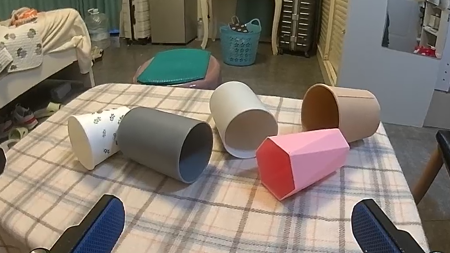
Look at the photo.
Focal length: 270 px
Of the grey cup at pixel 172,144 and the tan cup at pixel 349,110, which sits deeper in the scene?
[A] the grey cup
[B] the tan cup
[B]
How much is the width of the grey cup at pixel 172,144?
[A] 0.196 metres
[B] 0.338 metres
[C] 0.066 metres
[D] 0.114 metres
[C]
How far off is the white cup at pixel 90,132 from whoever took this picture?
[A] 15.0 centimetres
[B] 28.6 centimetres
[B]
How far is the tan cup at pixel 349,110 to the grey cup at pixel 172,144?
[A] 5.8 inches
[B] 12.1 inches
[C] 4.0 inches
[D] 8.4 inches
[D]
